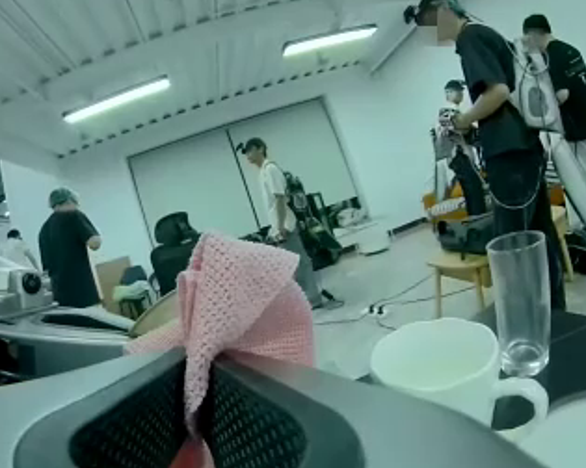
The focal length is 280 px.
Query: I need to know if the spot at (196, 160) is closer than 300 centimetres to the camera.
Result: no
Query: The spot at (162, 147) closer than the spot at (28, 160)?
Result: no
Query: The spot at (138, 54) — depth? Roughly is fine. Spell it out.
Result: two hundred two centimetres
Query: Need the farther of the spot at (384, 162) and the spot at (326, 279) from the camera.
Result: the spot at (384, 162)
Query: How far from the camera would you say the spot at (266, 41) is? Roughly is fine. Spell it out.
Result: two hundred ninety-one centimetres
